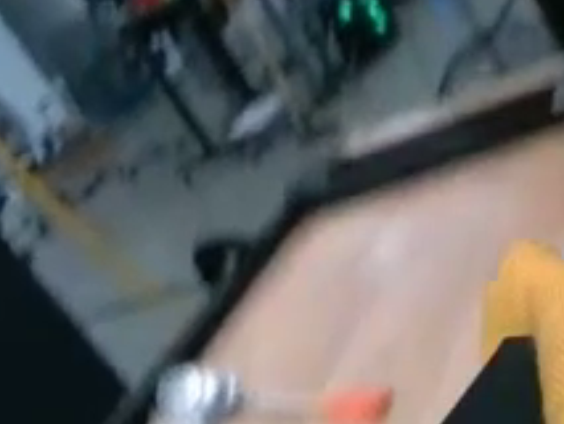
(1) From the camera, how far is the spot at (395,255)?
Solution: 66.0 centimetres
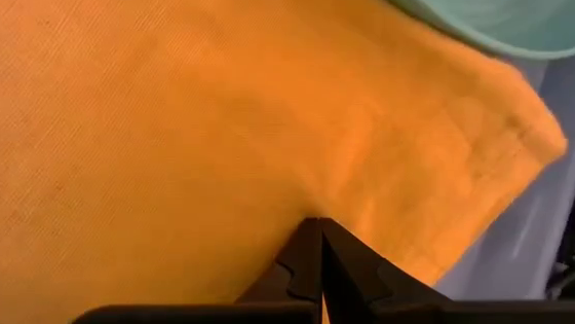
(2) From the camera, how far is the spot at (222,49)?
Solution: 8.8 centimetres
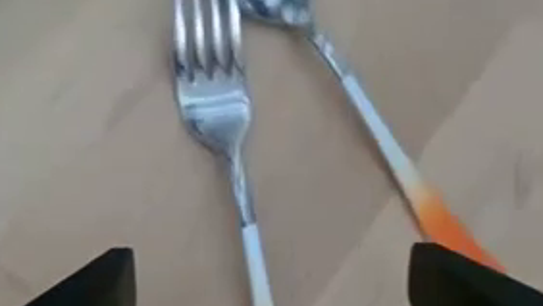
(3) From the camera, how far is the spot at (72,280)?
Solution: 8.9 centimetres
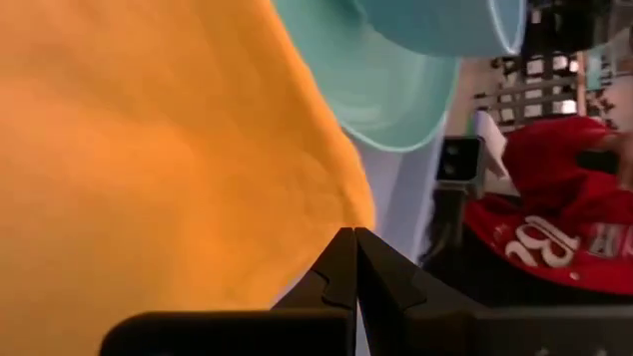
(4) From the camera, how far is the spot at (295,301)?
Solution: 6.1 centimetres
